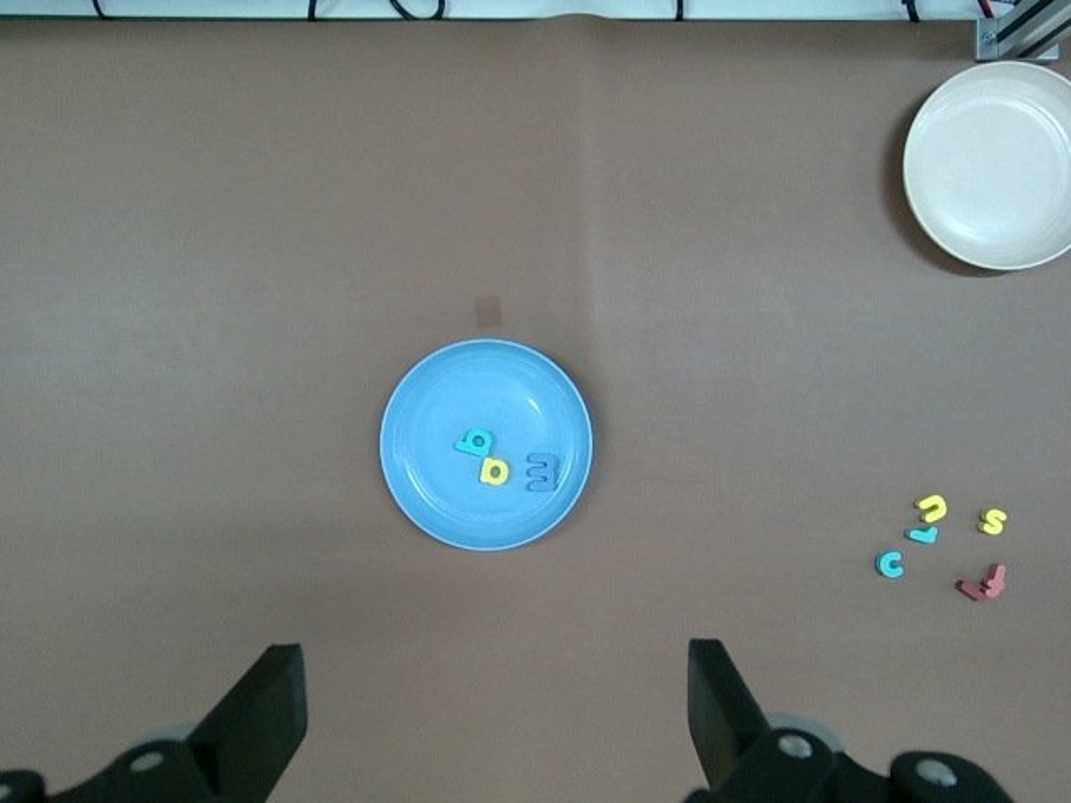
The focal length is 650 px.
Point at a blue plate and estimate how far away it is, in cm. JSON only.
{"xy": [486, 435], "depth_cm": 62.0}
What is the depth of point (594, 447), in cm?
63.1
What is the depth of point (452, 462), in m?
0.625
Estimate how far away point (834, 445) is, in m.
0.634
